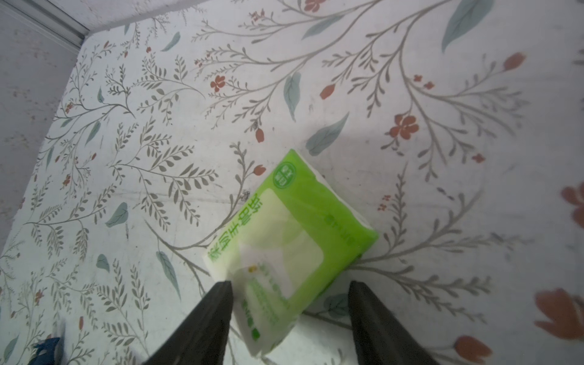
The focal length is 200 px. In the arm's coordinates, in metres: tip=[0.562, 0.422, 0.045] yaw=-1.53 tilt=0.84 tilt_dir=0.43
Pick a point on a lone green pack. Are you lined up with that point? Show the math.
Lone green pack: at (294, 227)
Where the gripper would land if it went straight down: (290, 295)
Gap right in the picture ≈ 0.008 m
Gap up in the picture ≈ 0.028 m
Picture right, in the arm's axes = (cos(yaw), sin(yaw)) = (cos(-1.53), sin(-1.53)) = (0.041, -0.999)
Picture up, in the arm's axes = (-sin(yaw), cos(yaw)) = (0.999, 0.041)
Move = gap right × picture right + gap up × picture up = 0.008 × (0.041, -0.999) + 0.028 × (0.999, 0.041) = (0.028, -0.007) m
Goal = tip + move = (0.562, 0.422) + (0.028, -0.007) = (0.590, 0.415) m
Length of the move = √(0.028² + (-0.007)²) = 0.029 m
Lined up (within 0.02 m)? 0.029 ≥ 0.02, so no
